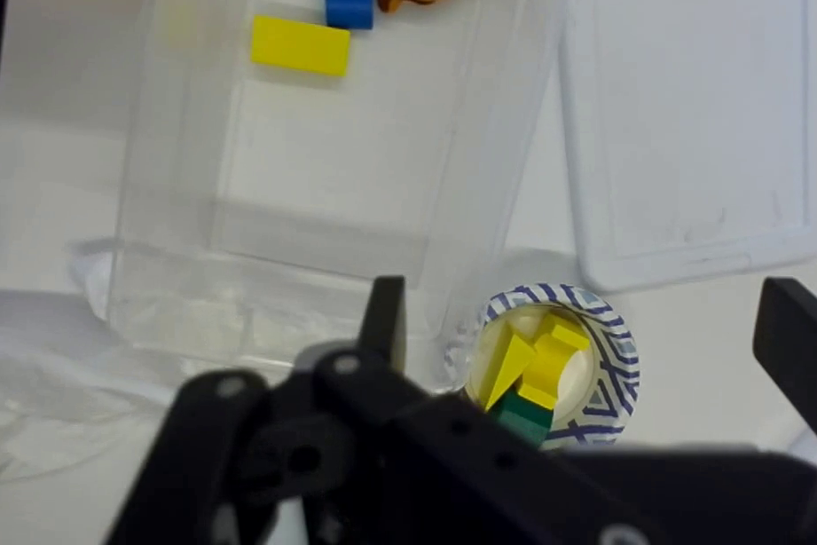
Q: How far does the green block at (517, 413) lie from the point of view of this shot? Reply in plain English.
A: 45.3 centimetres or so.
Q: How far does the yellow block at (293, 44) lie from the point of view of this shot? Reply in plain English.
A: 40.2 centimetres or so.
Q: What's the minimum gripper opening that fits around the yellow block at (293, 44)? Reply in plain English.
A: That'd be about 2.8 centimetres.
